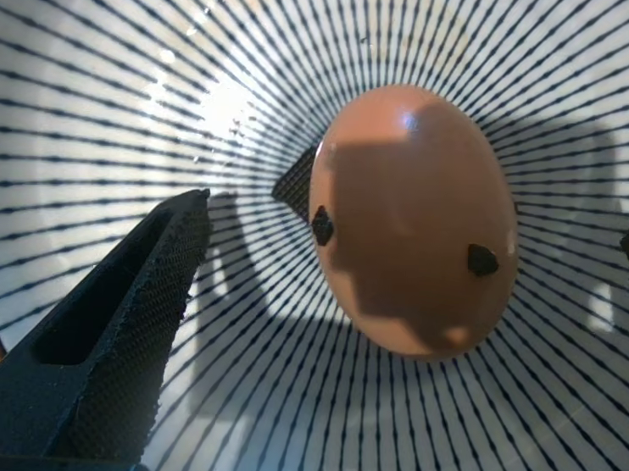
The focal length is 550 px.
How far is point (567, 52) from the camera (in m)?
0.133
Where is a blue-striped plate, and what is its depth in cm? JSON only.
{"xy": [77, 67], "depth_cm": 12.2}
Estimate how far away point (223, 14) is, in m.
0.129
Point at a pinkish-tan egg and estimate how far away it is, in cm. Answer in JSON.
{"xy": [407, 152], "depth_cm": 10.2}
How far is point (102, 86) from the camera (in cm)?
12.6
